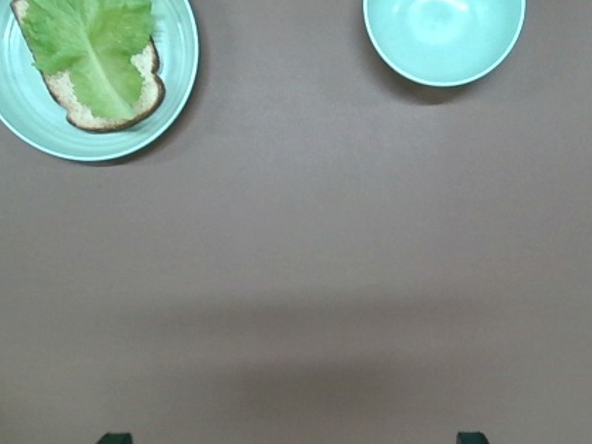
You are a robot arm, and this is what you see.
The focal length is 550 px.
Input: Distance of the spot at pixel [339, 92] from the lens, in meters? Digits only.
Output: 0.515
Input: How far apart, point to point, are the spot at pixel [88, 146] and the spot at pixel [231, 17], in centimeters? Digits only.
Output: 17.7
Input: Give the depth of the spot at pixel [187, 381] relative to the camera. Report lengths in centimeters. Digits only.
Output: 54.0
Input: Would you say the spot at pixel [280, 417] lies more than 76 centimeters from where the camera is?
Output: no
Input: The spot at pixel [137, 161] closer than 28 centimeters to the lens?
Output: no
